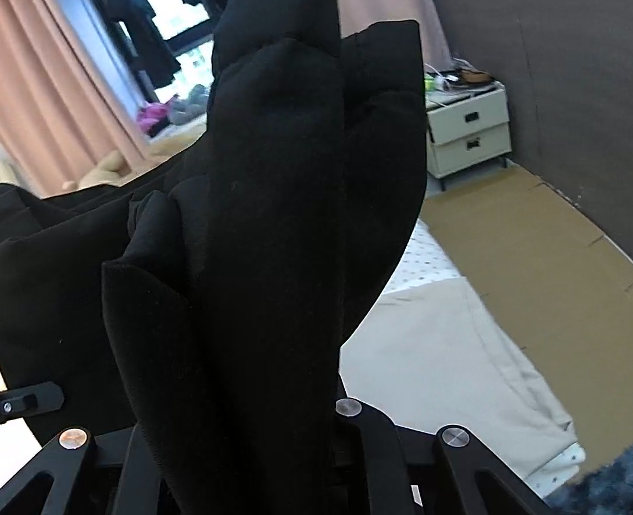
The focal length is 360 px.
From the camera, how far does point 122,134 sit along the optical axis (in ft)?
5.26

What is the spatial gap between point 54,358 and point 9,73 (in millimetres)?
2235

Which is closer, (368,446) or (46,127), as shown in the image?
(368,446)

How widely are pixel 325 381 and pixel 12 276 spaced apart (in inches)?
5.17

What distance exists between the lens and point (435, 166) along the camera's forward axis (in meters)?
1.52

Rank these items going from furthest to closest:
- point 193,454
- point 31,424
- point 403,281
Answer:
point 403,281
point 31,424
point 193,454

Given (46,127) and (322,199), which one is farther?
(46,127)

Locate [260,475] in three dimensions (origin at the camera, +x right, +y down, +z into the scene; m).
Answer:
(-0.010, 0.045, 0.066)

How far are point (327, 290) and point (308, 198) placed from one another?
0.69 inches

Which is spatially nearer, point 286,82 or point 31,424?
point 286,82

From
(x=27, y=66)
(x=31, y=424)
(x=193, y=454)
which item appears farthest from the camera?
(x=27, y=66)

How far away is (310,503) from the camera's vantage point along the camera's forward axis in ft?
0.22

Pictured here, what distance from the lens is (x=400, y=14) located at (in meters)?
1.49

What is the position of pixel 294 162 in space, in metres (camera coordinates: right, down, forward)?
(-0.004, -0.018, 0.066)

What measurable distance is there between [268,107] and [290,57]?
0.49 inches

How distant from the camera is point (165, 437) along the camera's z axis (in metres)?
0.06

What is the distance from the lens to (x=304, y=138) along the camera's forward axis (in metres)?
0.07

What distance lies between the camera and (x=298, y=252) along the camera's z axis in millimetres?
68

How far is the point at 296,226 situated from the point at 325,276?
1.1cm

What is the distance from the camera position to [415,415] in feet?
1.29

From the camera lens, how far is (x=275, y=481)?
0.216 ft

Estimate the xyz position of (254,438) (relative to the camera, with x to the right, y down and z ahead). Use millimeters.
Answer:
(-11, 36, 66)

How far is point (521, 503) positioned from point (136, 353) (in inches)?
3.20
